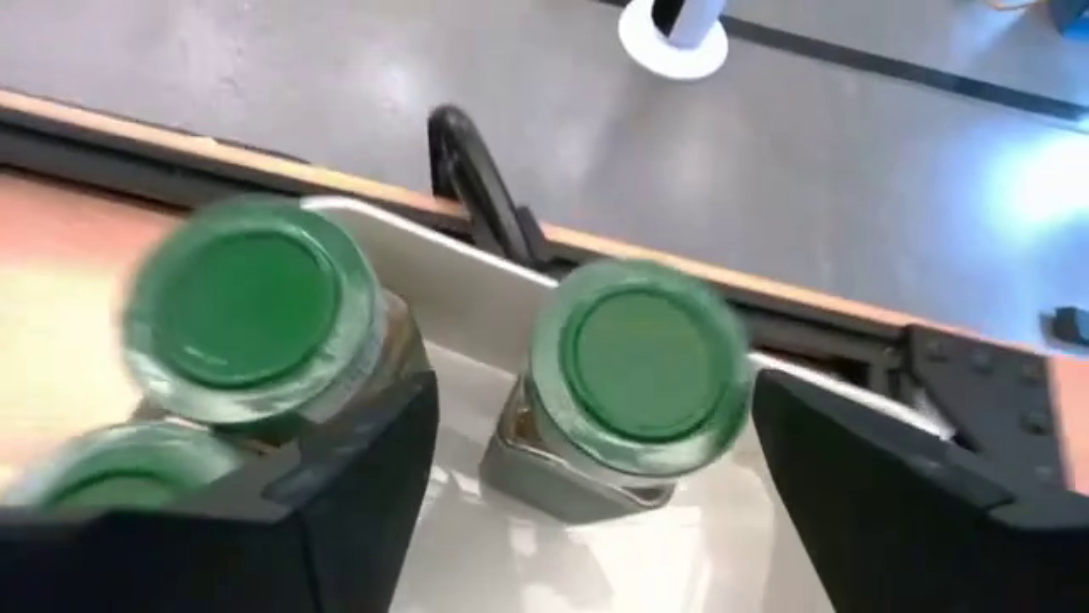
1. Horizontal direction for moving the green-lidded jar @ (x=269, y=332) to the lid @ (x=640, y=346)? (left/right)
Right.
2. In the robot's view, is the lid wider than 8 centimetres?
Nope.
